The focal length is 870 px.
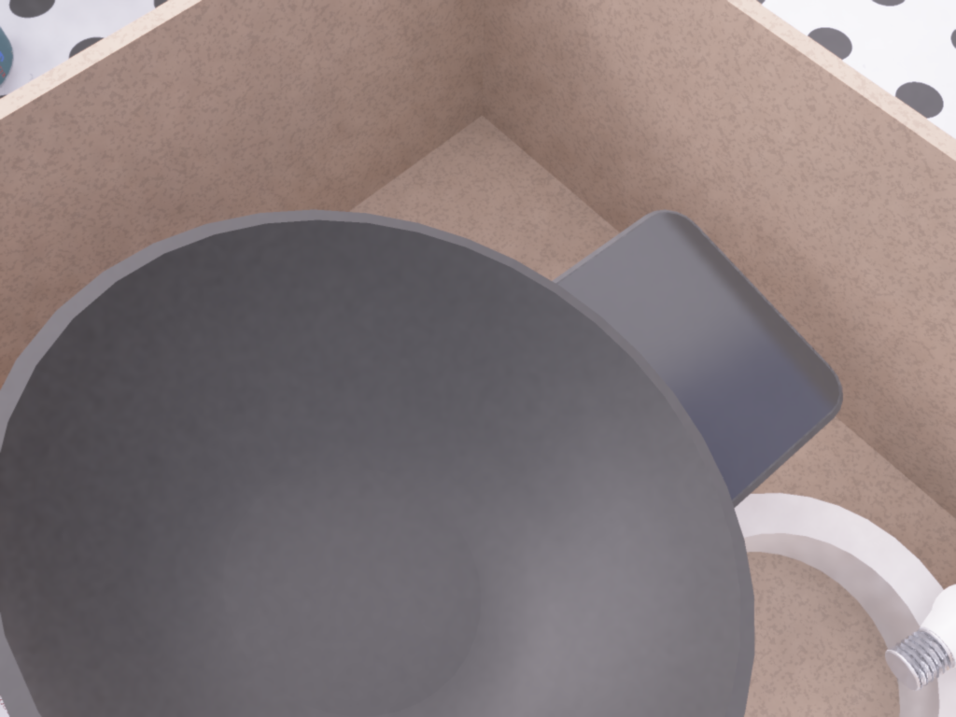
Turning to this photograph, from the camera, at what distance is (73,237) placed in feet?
0.787

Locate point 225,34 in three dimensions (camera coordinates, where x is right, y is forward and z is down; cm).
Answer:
(-6.6, 22.8, -8.5)

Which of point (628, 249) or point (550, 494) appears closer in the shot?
point (550, 494)

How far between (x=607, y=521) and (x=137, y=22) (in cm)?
16.3

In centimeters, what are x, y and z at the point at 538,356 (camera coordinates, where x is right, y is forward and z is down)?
(1.4, 19.9, -0.1)

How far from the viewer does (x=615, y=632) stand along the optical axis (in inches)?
6.88

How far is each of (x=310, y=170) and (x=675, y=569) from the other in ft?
0.613

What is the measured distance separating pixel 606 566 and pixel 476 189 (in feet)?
0.614

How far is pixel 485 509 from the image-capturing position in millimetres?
198

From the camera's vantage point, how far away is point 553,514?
194 mm

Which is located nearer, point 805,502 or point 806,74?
point 806,74

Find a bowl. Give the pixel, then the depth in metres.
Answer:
(357, 493), 0.189 metres

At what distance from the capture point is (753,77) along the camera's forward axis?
0.740ft

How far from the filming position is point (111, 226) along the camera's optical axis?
9.73 inches

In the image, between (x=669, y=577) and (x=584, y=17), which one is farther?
(x=584, y=17)

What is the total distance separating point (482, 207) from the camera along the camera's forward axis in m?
0.330

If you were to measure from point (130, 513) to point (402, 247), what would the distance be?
7.7cm

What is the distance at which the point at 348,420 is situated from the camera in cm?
19.8
